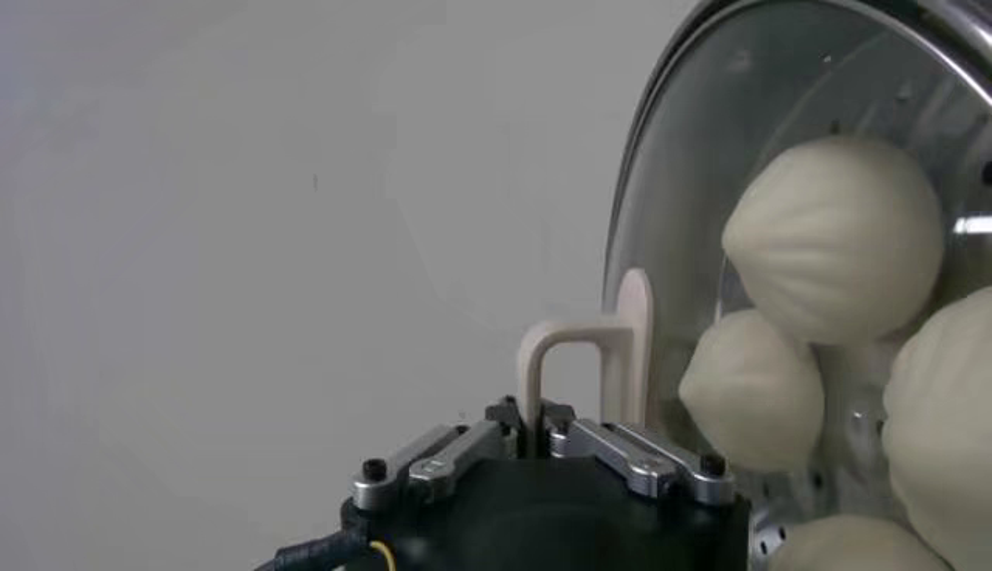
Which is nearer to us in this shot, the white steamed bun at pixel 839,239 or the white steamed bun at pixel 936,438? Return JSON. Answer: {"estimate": "white steamed bun at pixel 936,438"}
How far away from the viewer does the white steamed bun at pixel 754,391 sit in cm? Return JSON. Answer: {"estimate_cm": 21.9}
